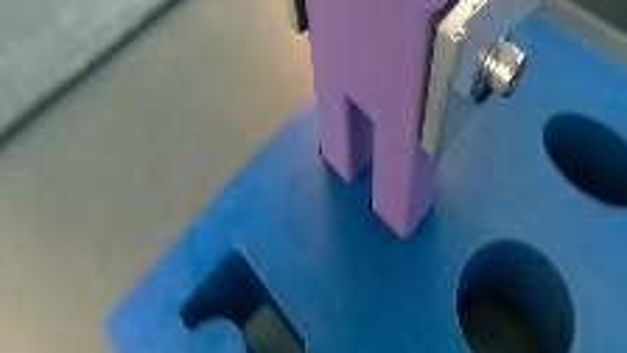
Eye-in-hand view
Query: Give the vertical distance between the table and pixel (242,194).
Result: 0.049 meters
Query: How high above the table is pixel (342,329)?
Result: 0.049 meters
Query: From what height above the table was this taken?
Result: 0.214 meters
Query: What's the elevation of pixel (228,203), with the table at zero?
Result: 0.049 meters
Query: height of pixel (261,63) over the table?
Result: 0.000 meters
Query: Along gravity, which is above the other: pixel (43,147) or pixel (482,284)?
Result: Pixel (482,284)
